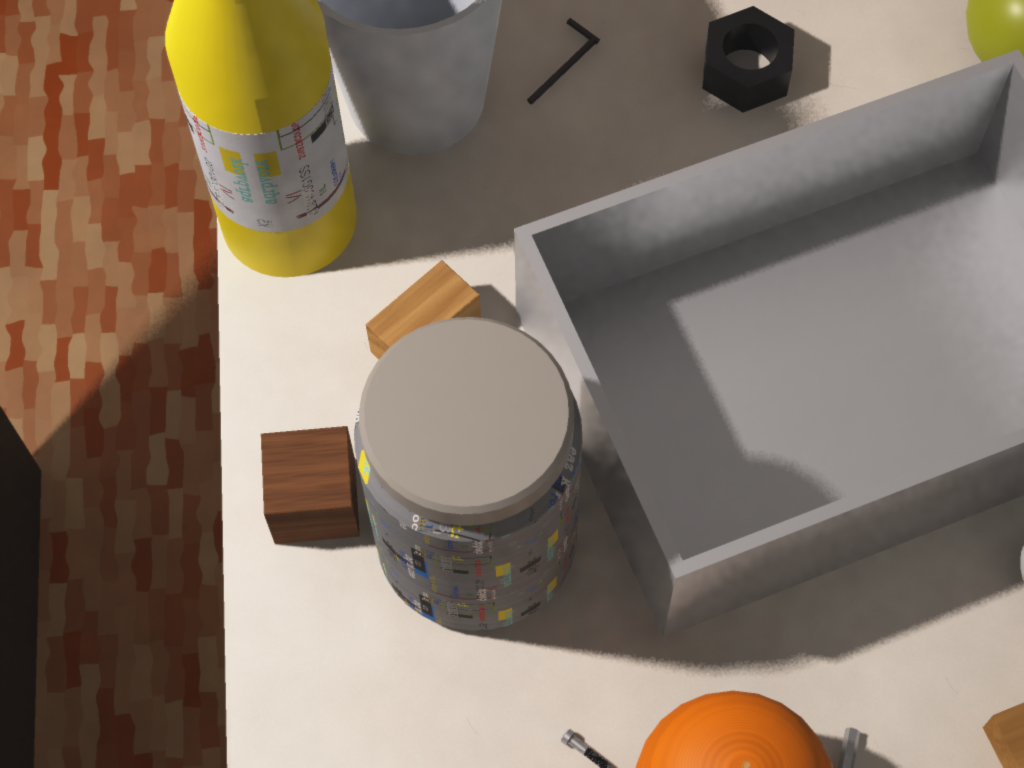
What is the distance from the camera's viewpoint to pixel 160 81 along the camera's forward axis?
1604 millimetres

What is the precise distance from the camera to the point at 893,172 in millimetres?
819

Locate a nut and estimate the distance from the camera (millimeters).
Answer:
(755, 38), 854 millimeters

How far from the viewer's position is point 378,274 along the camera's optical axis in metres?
0.816

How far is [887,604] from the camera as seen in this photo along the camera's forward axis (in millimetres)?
751

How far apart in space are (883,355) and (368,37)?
0.253m

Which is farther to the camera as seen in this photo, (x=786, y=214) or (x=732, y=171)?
(x=786, y=214)

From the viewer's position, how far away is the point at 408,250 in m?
0.821

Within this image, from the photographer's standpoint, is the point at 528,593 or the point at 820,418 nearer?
the point at 528,593

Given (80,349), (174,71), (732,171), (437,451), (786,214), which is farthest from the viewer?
(80,349)

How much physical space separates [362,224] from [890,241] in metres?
0.231

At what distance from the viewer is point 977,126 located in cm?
81.2

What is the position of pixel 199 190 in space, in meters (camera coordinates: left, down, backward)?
(0.259, -0.161, -1.559)

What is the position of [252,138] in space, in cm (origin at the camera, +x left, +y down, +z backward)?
(9.9, -9.3, -71.4)

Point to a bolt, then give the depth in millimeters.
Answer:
(583,749), 723 millimeters

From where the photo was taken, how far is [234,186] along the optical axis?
75.1cm

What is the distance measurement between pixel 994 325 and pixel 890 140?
9.1cm

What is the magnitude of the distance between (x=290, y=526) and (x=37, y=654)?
0.712m

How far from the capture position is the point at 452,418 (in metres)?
0.647
